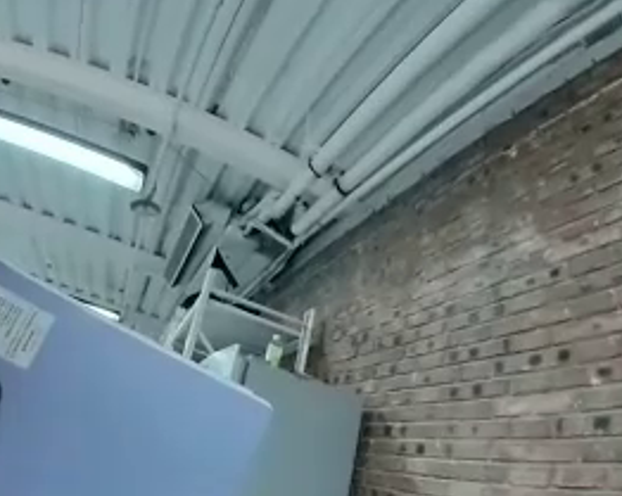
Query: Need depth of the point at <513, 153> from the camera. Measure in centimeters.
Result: Maybe 128.0 centimeters.
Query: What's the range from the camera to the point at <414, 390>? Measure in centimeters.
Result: About 114.7 centimeters.
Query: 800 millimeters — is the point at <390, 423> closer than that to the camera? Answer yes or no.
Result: No
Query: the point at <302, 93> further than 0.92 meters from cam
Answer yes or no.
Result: Yes
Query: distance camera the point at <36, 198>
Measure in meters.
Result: The camera is 2.868 meters from the point at <36, 198>.
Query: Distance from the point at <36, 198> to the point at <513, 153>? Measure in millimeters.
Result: Just about 3601 millimeters.
